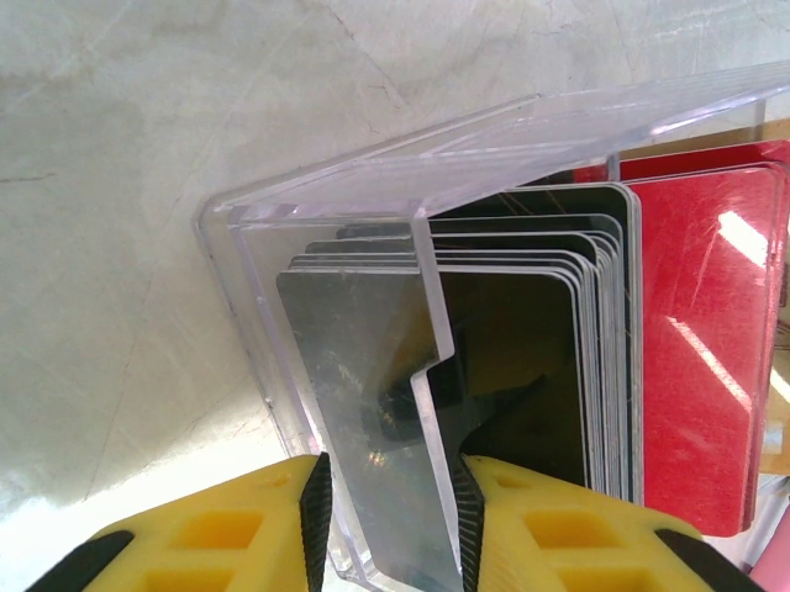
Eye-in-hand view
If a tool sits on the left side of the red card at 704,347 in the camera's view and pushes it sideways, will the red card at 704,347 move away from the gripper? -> yes
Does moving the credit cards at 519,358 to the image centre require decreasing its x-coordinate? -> yes
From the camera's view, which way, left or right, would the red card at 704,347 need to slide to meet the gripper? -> left
